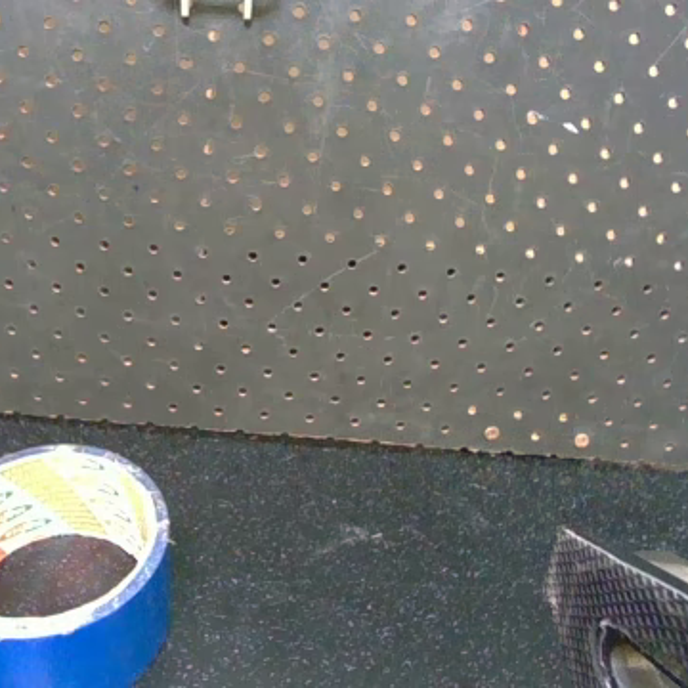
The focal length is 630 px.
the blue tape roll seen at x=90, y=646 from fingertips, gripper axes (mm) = left 55, down 110, forward 61
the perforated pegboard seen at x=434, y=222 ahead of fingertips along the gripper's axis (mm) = 232
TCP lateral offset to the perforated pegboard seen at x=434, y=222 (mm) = right 85
